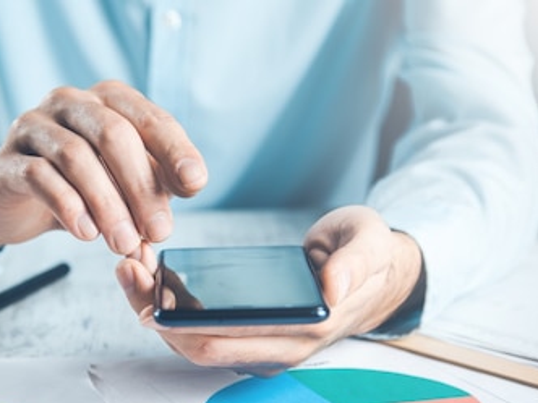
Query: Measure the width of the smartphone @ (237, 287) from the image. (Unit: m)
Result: ~0.06 m
